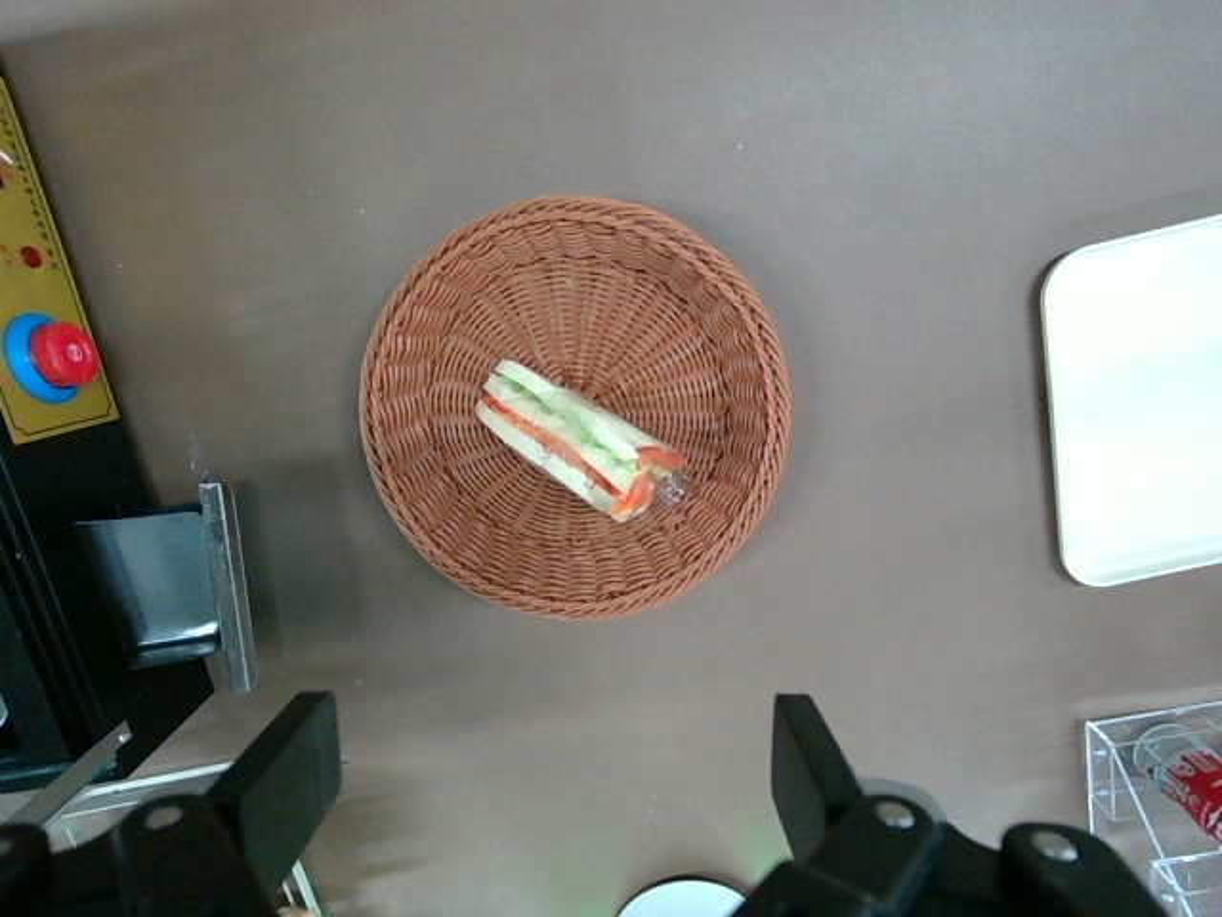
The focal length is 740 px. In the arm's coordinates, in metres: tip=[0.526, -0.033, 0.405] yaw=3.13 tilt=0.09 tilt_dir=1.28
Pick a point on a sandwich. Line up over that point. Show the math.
Sandwich: pixel (571, 440)
Where the gripper would land: (605, 433)
Error right in the image ≈ -0.021 m
Error up in the image ≈ -0.005 m
Image right, in the arm's axes = (cos(yaw), sin(yaw)) = (cos(3.13), sin(3.13)) = (-1.000, 0.012)
Image up, in the arm's axes = (-sin(yaw), cos(yaw)) = (-0.012, -1.000)
Move = error right × image right + error up × image up = -0.021 × (-1.000, 0.012) + (-0.005) × (-0.012, -1.000) = (0.021, 0.005) m
Target = tip + move = (0.526, -0.033) + (0.021, 0.005) = (0.547, -0.028) m
Length of the move = √(0.021² + 0.005²) = 0.022 m
Lined up before moving (within 0.02 m)? 0.022 ≥ 0.02, so no
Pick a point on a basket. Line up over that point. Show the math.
Basket: pixel (428, 514)
Where the gripper would land: (605, 433)
Error right in the image ≈ -0.131 m
Error up in the image ≈ -0.073 m
Image right, in the arm's axes = (cos(yaw), sin(yaw)) = (cos(3.13), sin(3.13)) = (-1.000, 0.012)
Image up, in the arm's axes = (-sin(yaw), cos(yaw)) = (-0.012, -1.000)
Move = error right × image right + error up × image up = -0.131 × (-1.000, 0.012) + (-0.073) × (-0.012, -1.000) = (0.132, 0.071) m
Target = tip + move = (0.526, -0.033) + (0.132, 0.071) = (0.658, 0.038) m
Length of the move = √(0.132² + 0.071²) = 0.150 m
Lined up before moving (within 0.02 m)? 0.150 ≥ 0.02, so no
